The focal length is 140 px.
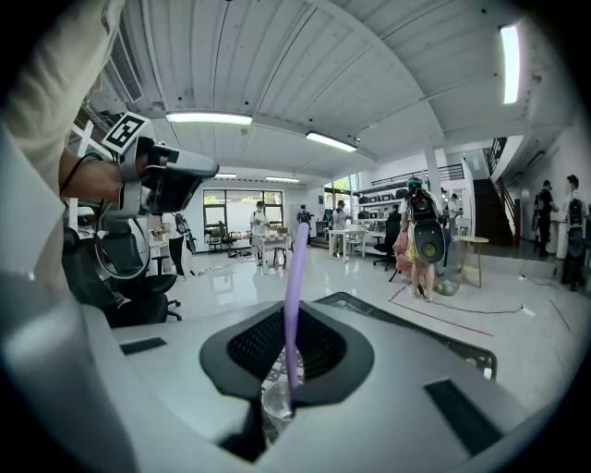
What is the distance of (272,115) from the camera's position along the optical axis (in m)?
1.99

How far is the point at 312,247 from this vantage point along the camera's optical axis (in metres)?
5.42

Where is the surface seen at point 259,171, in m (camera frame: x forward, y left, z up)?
(4.145, 1.141, 2.023)

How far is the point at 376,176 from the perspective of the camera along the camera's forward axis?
5.25m

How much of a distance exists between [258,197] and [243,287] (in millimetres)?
4077

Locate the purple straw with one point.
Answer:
(294, 297)

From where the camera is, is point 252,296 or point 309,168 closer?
point 252,296

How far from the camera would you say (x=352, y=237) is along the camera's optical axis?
3.97 m

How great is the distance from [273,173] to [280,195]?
1206 mm

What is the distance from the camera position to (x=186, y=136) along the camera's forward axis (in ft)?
6.71

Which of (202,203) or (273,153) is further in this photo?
(202,203)

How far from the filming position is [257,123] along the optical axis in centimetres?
193.2

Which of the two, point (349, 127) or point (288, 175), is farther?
point (288, 175)

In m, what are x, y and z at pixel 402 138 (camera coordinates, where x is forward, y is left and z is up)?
(2.352, -2.439, 2.222)

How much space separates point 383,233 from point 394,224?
45.6 centimetres

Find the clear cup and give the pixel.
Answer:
(274,399)

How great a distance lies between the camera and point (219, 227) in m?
4.99

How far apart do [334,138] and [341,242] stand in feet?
8.82

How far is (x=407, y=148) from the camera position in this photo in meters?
2.60
